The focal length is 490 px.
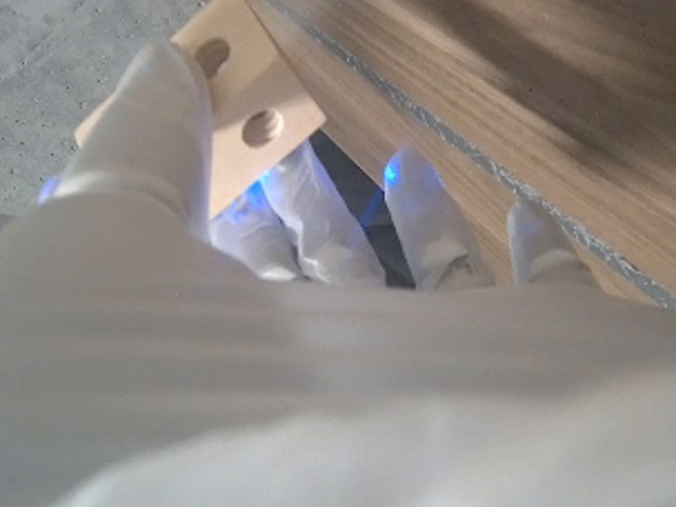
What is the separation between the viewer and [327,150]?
701 mm

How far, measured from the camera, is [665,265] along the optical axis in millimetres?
199

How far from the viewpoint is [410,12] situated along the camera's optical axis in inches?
9.60

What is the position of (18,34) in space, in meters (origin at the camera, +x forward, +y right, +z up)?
(0.688, -0.420, 0.265)

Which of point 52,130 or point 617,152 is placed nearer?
point 617,152

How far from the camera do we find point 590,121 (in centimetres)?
17.9

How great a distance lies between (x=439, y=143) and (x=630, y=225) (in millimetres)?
151

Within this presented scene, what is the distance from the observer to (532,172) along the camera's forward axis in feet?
0.80

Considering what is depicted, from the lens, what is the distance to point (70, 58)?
73.6 centimetres

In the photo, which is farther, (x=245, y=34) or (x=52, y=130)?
(x=52, y=130)

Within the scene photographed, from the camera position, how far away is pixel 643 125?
157 mm

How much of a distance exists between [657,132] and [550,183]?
0.08 m

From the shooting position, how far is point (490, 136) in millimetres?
260

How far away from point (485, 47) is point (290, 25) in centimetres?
28.8

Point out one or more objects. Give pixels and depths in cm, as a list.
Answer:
- block (230,78): 13.6 cm

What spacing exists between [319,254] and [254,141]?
0.125 feet

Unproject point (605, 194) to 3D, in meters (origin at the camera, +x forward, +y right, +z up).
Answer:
(0.203, 0.113, 0.022)

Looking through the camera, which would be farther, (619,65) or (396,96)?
(396,96)
